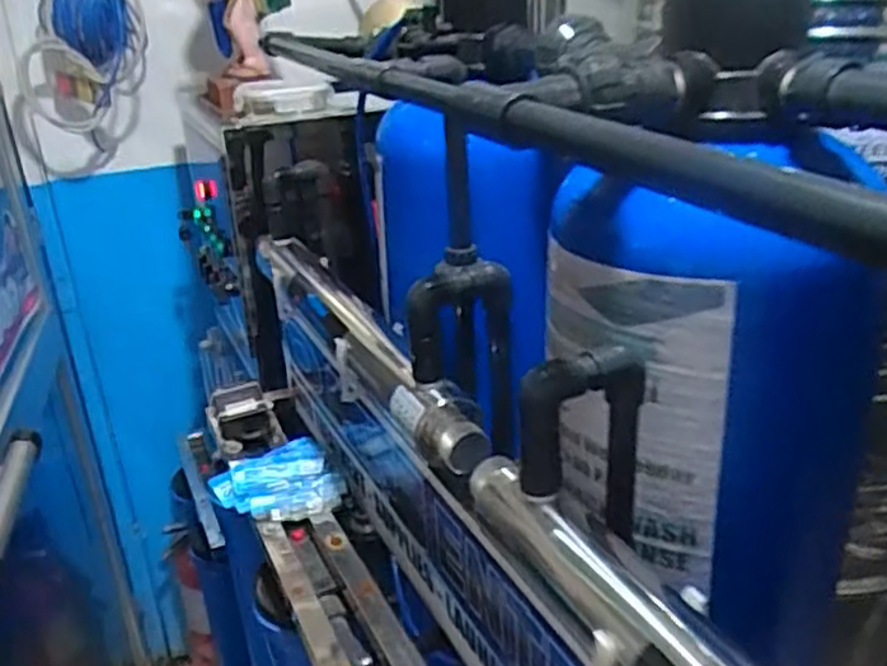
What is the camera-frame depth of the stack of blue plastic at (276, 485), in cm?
95.0
